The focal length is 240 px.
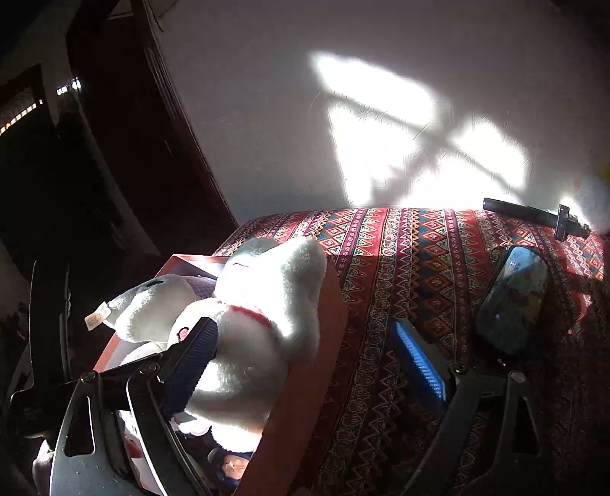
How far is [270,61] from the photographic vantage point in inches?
16.69

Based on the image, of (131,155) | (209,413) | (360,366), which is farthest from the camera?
(131,155)

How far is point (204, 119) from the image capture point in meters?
0.60

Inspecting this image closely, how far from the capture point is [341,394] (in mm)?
252

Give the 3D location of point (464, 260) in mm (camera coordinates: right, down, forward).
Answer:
(291, 14, 344)

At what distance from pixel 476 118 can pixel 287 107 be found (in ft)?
1.50

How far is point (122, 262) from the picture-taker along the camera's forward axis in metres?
1.68

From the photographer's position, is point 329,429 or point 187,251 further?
point 187,251

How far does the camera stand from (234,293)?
0.20 m

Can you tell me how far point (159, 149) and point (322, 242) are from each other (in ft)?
4.76

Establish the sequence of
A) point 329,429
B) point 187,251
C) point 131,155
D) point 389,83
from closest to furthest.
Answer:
1. point 329,429
2. point 389,83
3. point 131,155
4. point 187,251

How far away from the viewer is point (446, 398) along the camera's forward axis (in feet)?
0.20

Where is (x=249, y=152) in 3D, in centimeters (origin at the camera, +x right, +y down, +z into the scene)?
(-15.5, -29.9, 64.1)

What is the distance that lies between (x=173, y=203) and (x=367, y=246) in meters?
1.50

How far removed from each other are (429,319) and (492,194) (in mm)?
412

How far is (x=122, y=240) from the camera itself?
159.3 cm

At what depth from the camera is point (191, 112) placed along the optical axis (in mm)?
598

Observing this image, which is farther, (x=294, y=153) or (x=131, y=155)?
(x=131, y=155)

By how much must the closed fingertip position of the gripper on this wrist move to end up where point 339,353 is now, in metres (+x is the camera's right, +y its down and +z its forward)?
(0.051, 0.103, 0.171)

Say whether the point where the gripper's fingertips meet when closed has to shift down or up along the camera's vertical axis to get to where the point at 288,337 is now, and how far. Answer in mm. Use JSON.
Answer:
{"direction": "down", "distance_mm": 29}

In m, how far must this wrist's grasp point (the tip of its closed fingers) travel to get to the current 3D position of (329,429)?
0.20

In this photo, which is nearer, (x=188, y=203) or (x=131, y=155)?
(x=131, y=155)

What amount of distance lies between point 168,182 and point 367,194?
1.42m

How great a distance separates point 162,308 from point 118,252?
6.763 ft

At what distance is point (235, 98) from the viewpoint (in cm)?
52.6

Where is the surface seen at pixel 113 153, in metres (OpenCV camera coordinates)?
(-1.159, -0.604, 0.986)

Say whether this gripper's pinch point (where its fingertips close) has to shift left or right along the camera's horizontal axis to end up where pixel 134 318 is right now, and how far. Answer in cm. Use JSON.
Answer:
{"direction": "left", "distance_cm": 19.5}
